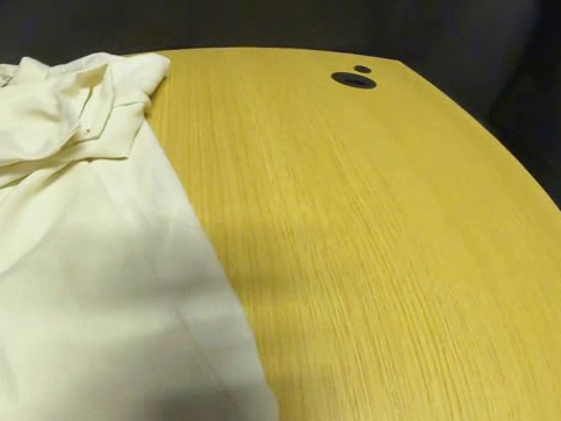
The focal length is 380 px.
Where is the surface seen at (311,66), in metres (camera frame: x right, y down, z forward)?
(0.051, -0.223, 0.472)

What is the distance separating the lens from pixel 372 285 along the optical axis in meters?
0.19

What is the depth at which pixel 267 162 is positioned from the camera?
0.27 m

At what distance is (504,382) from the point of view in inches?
6.09

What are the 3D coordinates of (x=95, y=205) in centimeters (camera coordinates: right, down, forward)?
(-11.1, -0.8, 20.7)

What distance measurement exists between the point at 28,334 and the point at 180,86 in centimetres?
32.9

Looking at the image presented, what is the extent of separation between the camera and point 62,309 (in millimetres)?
146

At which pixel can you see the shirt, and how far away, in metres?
[13,301], 0.143 metres

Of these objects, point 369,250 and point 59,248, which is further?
point 369,250

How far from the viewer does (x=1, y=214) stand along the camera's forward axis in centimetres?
18.8

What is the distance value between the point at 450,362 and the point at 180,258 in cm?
15.2

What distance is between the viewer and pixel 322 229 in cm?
22.1

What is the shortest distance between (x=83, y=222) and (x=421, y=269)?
200 mm

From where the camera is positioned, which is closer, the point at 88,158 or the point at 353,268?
the point at 353,268

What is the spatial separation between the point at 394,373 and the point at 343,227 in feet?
0.34

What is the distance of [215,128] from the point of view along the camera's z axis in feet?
1.00

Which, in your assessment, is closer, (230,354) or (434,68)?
(230,354)

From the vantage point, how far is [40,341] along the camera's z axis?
0.430 ft
